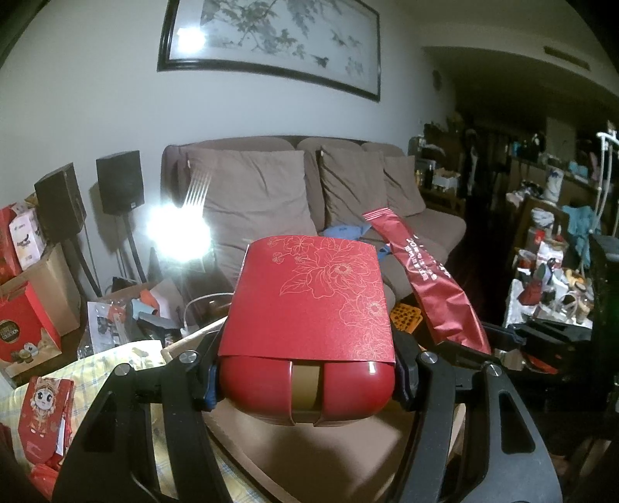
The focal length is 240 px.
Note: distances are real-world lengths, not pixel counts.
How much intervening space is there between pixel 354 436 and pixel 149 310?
0.646 m

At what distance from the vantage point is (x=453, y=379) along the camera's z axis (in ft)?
0.199

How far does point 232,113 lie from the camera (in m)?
1.000

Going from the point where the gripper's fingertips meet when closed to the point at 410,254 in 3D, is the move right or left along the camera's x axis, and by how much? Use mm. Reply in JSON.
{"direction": "right", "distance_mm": 81}

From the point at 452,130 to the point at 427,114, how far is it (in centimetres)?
73.6

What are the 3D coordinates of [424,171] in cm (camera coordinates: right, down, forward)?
(105.3, -70.2, 189.7)

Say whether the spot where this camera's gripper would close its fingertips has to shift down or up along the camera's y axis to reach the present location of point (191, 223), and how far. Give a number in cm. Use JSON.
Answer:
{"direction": "up", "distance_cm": 9.8}

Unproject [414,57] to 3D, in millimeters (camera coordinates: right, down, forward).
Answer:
(1172, -2109, 1782)

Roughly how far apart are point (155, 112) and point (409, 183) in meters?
1.701

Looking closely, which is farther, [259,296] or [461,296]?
[461,296]

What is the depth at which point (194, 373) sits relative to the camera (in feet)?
0.223

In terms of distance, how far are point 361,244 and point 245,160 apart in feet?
3.015

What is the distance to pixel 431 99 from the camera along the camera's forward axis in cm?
229.0

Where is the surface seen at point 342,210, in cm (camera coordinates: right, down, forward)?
(18.1, -20.4, 123.6)

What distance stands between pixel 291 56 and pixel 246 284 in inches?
58.37

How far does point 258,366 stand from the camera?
0.070 meters

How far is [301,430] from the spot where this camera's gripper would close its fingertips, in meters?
0.290

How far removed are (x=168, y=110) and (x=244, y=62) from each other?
462 mm

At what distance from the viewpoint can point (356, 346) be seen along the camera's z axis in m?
0.073

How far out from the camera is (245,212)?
0.867m

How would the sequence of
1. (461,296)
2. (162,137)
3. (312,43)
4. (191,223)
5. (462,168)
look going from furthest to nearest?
(462,168) > (312,43) > (162,137) > (191,223) > (461,296)

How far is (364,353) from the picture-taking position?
7.2 cm

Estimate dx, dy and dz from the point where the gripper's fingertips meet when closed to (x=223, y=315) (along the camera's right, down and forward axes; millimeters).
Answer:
(-175, 102, 331)

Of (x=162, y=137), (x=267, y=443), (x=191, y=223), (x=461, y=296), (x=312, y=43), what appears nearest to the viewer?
(x=461, y=296)

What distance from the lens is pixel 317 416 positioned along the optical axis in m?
0.071

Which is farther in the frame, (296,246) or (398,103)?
(398,103)

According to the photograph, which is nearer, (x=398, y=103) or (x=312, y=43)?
(x=312, y=43)
